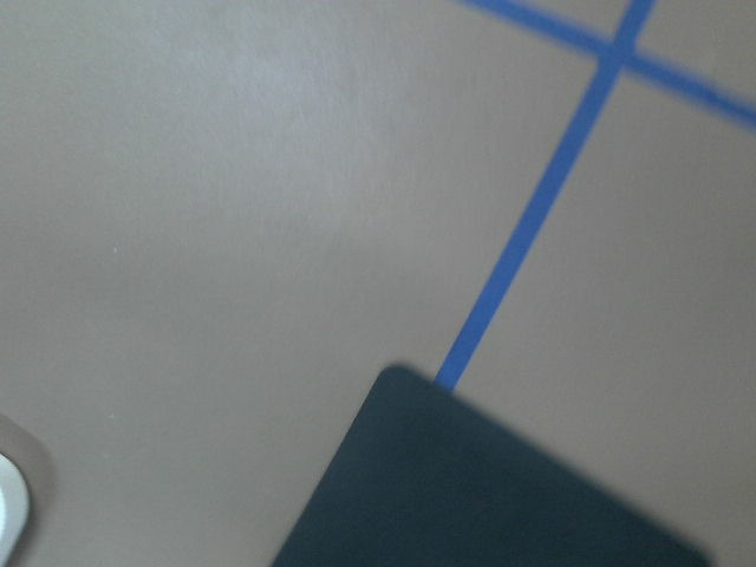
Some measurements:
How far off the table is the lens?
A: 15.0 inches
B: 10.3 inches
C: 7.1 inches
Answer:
B
